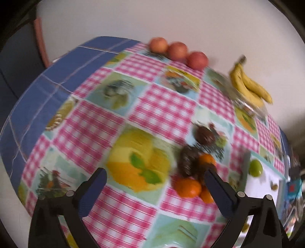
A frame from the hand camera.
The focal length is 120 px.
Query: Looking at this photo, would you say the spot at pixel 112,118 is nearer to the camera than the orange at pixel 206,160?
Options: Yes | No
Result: No
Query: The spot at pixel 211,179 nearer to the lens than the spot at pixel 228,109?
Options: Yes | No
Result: Yes
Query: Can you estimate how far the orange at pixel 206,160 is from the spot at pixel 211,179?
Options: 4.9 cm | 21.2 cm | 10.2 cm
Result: 10.2 cm
